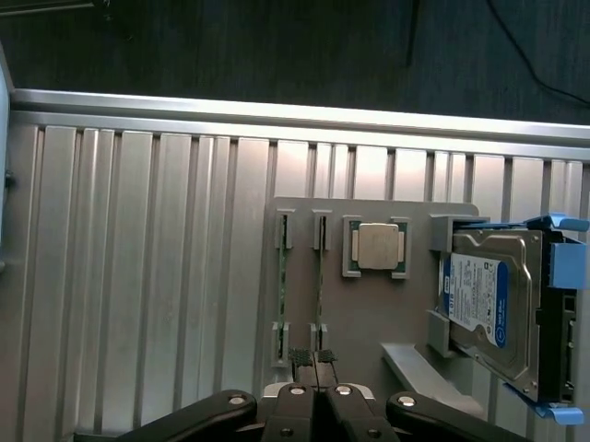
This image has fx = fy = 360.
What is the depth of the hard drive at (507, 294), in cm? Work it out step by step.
Real span ≈ 10.0 cm
Edge pixels: (505, 381), (509, 230)
Apparent span = √((509 − 505)² + (381 − 230)²) = 151 px
Distance = focal length × real span / apparent span = 360 × 10.0 / 151 = 23.8 cm
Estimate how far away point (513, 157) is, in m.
0.367
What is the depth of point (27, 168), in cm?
36.7
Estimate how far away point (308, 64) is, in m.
1.223
